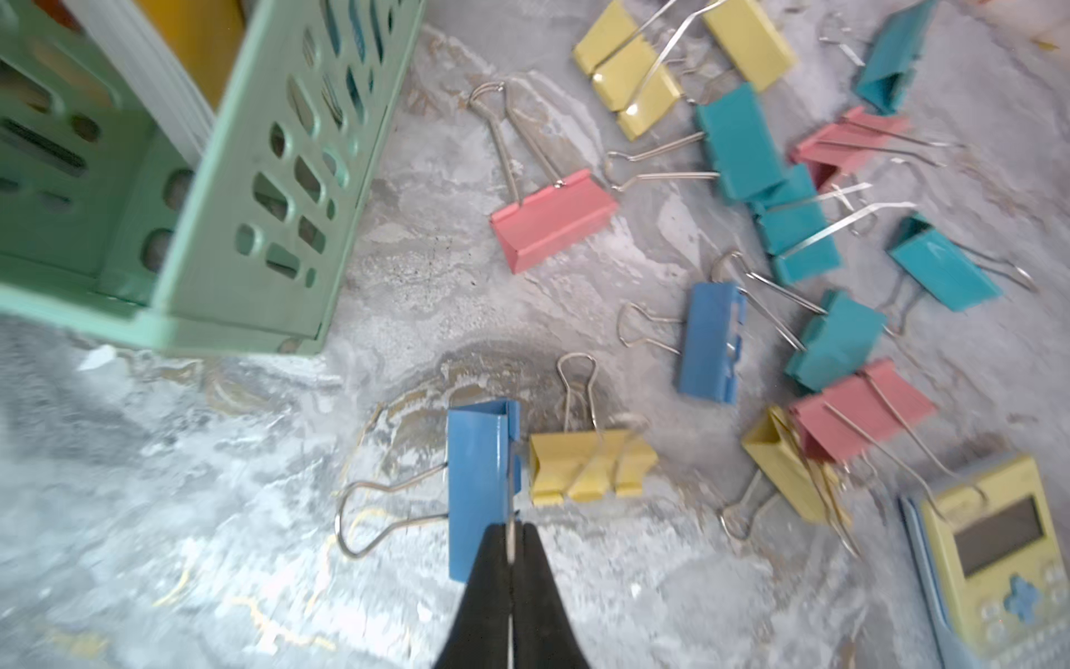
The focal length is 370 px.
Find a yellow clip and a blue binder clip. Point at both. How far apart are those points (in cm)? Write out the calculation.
Yellow clip: pixel (562, 451), depth ≈ 15.7 cm
Blue binder clip: pixel (886, 77), depth ≈ 21.1 cm
Difference across the image ≈ 26.1 cm
Depth difference = 21.1 - 15.7 = 5.4 cm
Straight-line distance = sqrt(difference across the image^2 + depth difference^2) = sqrt(26.1^2 + 5.4^2) = 26.7 cm
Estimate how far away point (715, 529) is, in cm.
18.2
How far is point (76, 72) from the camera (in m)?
0.110
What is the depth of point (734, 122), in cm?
18.3
